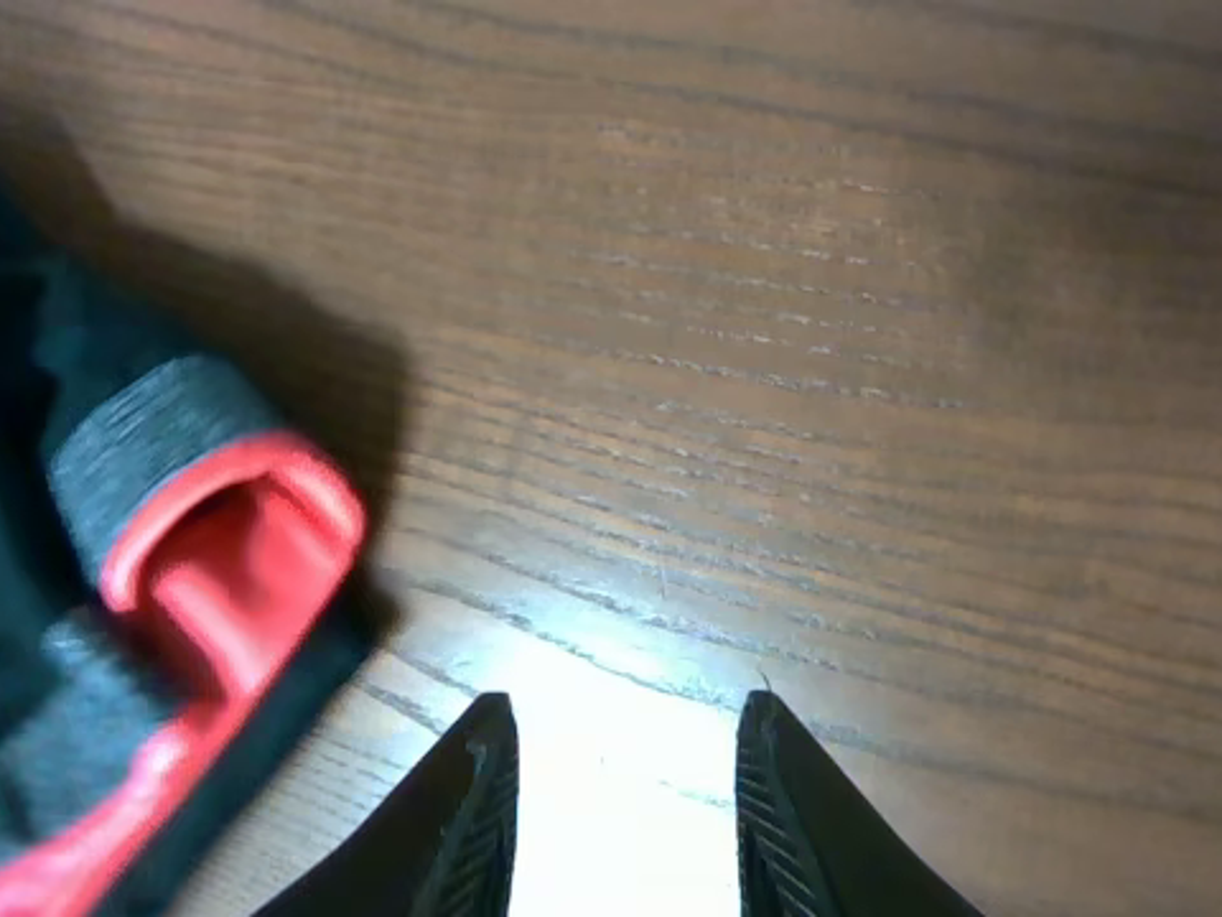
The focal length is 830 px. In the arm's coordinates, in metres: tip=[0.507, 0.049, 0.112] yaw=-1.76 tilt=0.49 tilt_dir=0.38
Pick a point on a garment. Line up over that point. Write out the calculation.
Garment: at (62, 457)
Going straight down, the gripper lands at: (762, 583)
Offset right in the image ~ -0.182 m
Offset up in the image ~ 0.031 m
Image right, in the arm's axes = (cos(yaw), sin(yaw)) = (cos(-1.76), sin(-1.76)) = (-0.188, -0.982)
Image up, in the arm's axes = (-sin(yaw), cos(yaw)) = (0.982, -0.188)
Move = offset right * image right + offset up * image up = -0.182 * (-0.188, -0.982) + 0.031 * (0.982, -0.188) = (0.065, 0.173) m
New position = tip + move = (0.507, 0.049) + (0.065, 0.173) = (0.572, 0.222) m
Distance to move = sqrt(0.065**2 + 0.173**2) = 0.185 m
Lined up before moving (within 0.02 m)? 0.185 >= 0.02, so no
